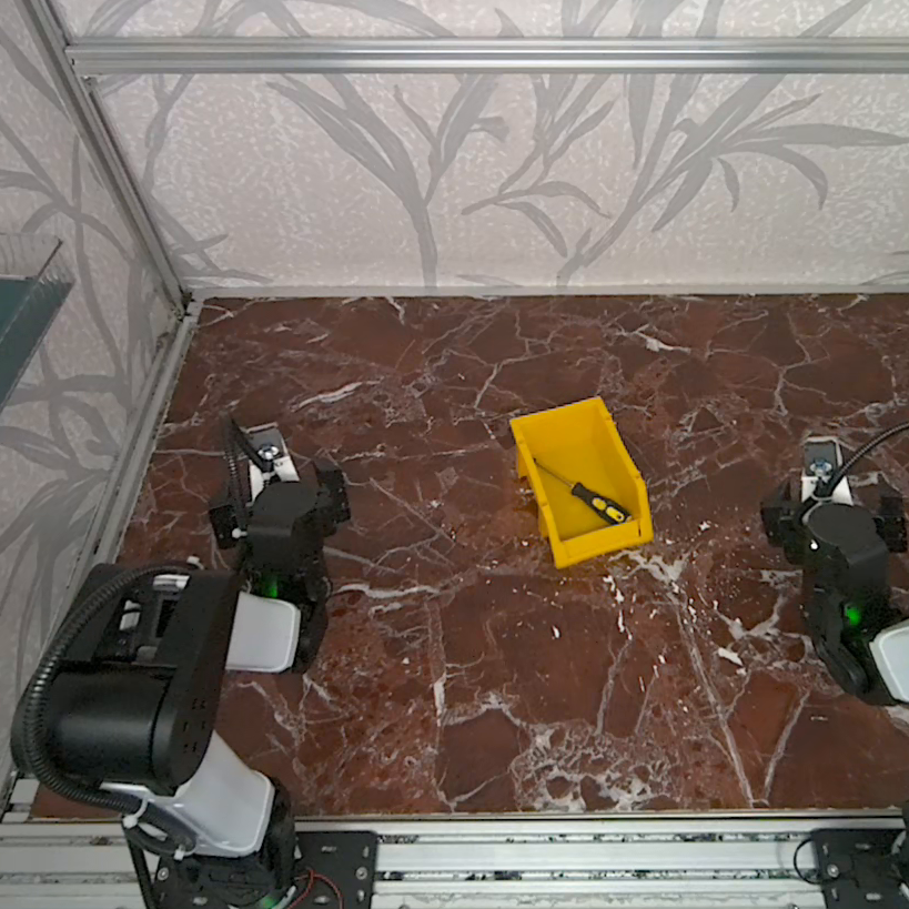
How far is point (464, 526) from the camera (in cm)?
99.3
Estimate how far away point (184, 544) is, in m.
0.98
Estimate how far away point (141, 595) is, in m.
0.54
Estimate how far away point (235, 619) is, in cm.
52.5
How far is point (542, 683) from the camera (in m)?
0.87
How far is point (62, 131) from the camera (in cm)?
99.3
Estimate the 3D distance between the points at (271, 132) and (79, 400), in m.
0.42
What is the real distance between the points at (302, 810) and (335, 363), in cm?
57.1
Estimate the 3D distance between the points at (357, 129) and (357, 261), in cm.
23.7
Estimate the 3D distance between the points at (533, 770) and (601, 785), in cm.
6.8
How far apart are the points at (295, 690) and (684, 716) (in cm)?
40.9
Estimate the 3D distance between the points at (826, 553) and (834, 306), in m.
0.60
